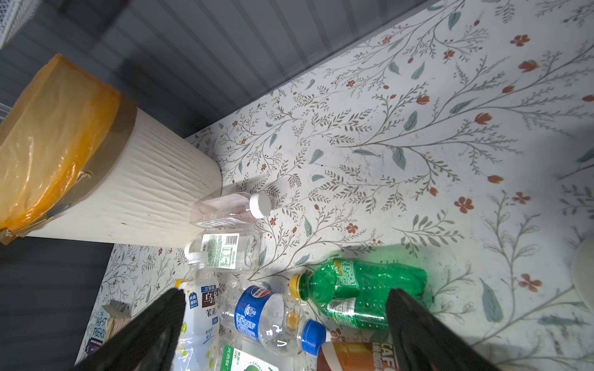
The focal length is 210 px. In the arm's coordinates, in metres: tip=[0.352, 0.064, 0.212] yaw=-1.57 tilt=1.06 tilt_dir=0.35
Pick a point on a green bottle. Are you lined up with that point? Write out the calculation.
Green bottle: pixel (363, 289)
Spot straight below the gripper: (367, 302)
Gap right in the image ≈ -0.004 m
Gap up in the image ≈ 0.011 m
Image right, in the arm's axes = (cos(yaw), sin(yaw)) = (cos(-1.57), sin(-1.57)) = (0.001, -1.000)
Image up, in the arm's axes = (-sin(yaw), cos(yaw)) = (1.000, 0.001)
Move = gap right × image right + gap up × image up = -0.004 × (0.001, -1.000) + 0.011 × (1.000, 0.001) = (0.011, 0.004) m
New position = tip + move = (0.352, 0.064) + (0.011, 0.004) = (0.363, 0.068) m
Distance to move = √(0.011² + 0.004²) = 0.012 m
Lined up (within 0.02 m)? 0.012 < 0.02, so yes
